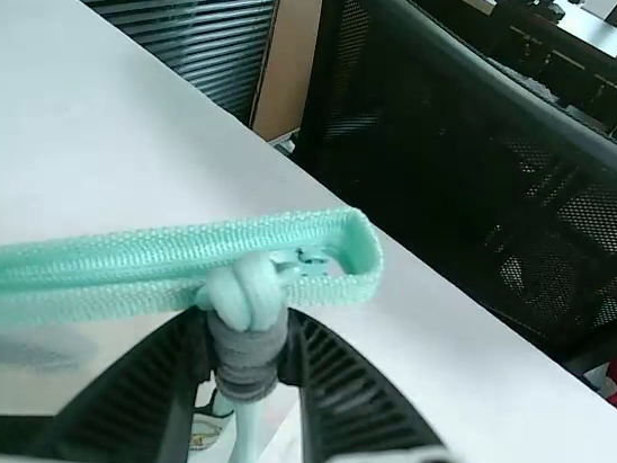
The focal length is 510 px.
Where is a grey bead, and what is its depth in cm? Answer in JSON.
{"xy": [243, 367], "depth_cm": 12.3}
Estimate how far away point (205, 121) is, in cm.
52.7
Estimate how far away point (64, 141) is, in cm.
44.3
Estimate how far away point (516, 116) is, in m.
0.379
